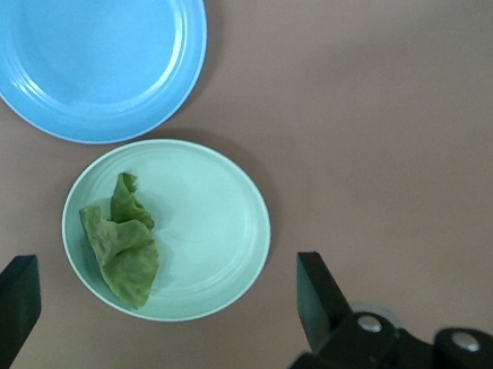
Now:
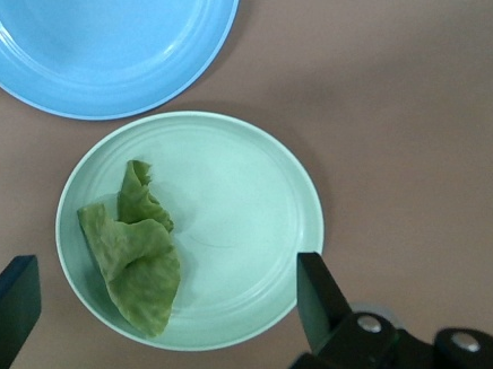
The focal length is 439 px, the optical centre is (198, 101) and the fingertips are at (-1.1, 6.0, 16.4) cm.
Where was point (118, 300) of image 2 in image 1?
[109, 280]
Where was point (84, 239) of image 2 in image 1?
[84, 232]
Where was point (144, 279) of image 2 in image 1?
[130, 265]
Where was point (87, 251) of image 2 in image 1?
[86, 241]
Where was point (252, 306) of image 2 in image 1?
[215, 288]
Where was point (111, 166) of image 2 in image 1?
[106, 177]
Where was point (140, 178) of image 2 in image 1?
[128, 187]
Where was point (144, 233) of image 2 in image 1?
[130, 230]
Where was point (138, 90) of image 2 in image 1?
[128, 120]
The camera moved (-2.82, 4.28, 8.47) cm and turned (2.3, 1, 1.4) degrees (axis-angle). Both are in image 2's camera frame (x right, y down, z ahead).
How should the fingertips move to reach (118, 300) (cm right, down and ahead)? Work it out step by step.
In image 1: (109, 280)
Lens distortion: small
Corrected for the turn = (109, 280) rotated by (-2.3, -1, -1.4) degrees = (104, 304)
Shift in x = 104 - 118 = -14 px
Pixels from centre = 104 - 198 = -94 px
Depth = (focal length * move right - pixels from centre * move ahead) / shift = (439 * (-2.82) - (-94) * 8.47) / (-14) = (-1237.98 - (-796.18)) / (-14) = -441.8 / (-14) = 31.6 cm
Right of the camera ~ -5.8 cm
Down from the camera ~ 14.6 cm
Offset = (right, down, depth) - fingertips = (-5.8, 14.6, 31.6) - (-1.1, 6.0, 16.4) = (-4.7, 8.6, 15.2) cm
Between the fingers? no
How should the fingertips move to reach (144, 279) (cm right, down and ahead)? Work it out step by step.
In image 1: (130, 265)
Lens distortion: small
Corrected for the turn = (130, 265) rotated by (-2.3, -1, -1.4) degrees = (125, 288)
Shift in x = 125 - 144 = -19 px
Pixels from centre = 125 - 198 = -73 px
Depth = (focal length * move right - pixels from centre * move ahead) / shift = (439 * (-2.82) - (-73) * 8.47) / (-19) = (-1237.98 - (-618.31)) / (-19) = -619.67 / (-19) = 32.6 cm
Right of the camera ~ -4.1 cm
Down from the camera ~ 13.4 cm
Offset = (right, down, depth) - fingertips = (-4.1, 13.4, 32.6) - (-1.1, 6.0, 16.4) = (-3.0, 7.4, 16.2) cm
Between the fingers? no
